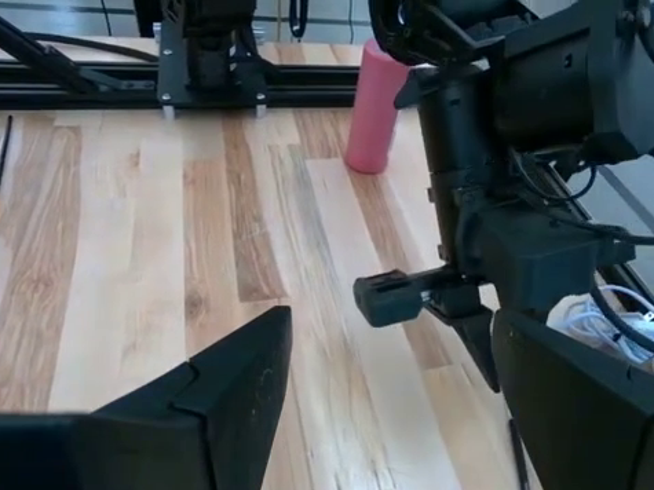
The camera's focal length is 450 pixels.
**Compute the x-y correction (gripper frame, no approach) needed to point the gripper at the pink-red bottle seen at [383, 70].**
Right by 1.8 centimeters and up by 6.6 centimeters.

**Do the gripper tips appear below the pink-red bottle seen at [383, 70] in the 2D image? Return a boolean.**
True.

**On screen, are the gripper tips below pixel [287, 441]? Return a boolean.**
False.

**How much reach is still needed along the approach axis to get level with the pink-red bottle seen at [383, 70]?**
35.5 centimeters.

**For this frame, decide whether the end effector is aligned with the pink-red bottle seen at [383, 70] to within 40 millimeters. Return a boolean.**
False

